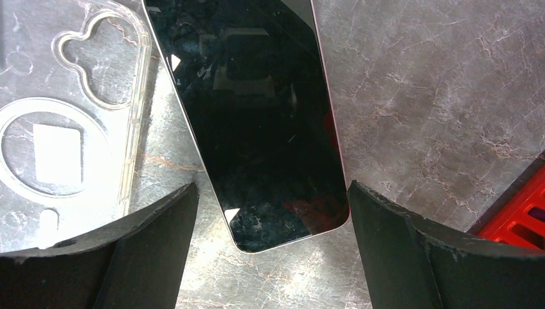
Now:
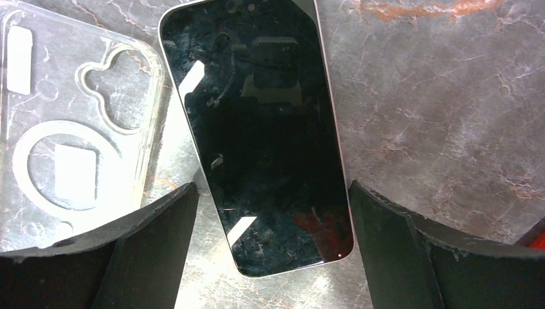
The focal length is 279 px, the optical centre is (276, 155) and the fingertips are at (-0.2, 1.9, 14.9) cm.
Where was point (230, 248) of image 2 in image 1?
[228, 225]
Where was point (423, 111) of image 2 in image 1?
[412, 76]
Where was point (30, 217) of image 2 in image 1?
[9, 206]
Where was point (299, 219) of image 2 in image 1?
[297, 190]
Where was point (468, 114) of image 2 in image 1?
[453, 78]
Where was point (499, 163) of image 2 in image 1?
[481, 125]
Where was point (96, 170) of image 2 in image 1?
[80, 150]
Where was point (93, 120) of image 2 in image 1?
[75, 96]
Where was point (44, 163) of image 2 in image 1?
[21, 146]
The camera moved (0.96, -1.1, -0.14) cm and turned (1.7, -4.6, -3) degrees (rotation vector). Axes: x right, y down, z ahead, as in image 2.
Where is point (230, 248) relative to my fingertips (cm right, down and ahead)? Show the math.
Match in image 1: (228, 225)
Lens distortion: small
With the camera's turn undone = (228, 225) rotated by (-1.7, 4.6, 3) degrees = (247, 231)
Shift in x = 247 - 230 = 17 px
Pixels from centre = 247 - 276 = -29 px
Depth = (focal length * move right - pixels from centre * move ahead) / shift = (279 * 0.96 - (-29) * (-0.14)) / 17 = (267.84 - 4.06) / 17 = 263.78 / 17 = 15.5 cm
Right of the camera = (x - centre x) * depth / focal length = (230 - 276) * 15.5 / 279 = -2.6 cm
Down from the camera = (y - centre y) * depth / focal length = (248 - 155) * 15.5 / 279 = 5.2 cm
From the fingertips = (right, down, depth) - fingertips = (-2.6, 5.2, 15.5) - (-0.2, 1.9, 14.9) = (-2.4, 3.3, 0.6) cm
Between the fingers? no
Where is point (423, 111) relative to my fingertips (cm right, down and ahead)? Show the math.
Match in image 1: (412, 76)
Lens distortion: small
With the camera's turn undone = (412, 76) rotated by (-1.7, 4.6, 3) degrees = (444, 90)
Shift in x = 444 - 423 = 21 px
Pixels from centre = 444 - 276 = 168 px
Depth = (focal length * move right - pixels from centre * move ahead) / shift = (279 * 0.96 - 168 * (-0.14)) / 21 = (267.84 - (-23.52)) / 21 = 291.36 / 21 = 13.9 cm
Right of the camera = (x - centre x) * depth / focal length = (423 - 276) * 13.9 / 279 = 7.3 cm
Down from the camera = (y - centre y) * depth / focal length = (111 - 155) * 13.9 / 279 = -2.2 cm
From the fingertips = (right, down, depth) - fingertips = (7.3, -2.2, 13.9) - (-0.2, 1.9, 14.9) = (7.5, -4.1, -1.0) cm
Between the fingers? no
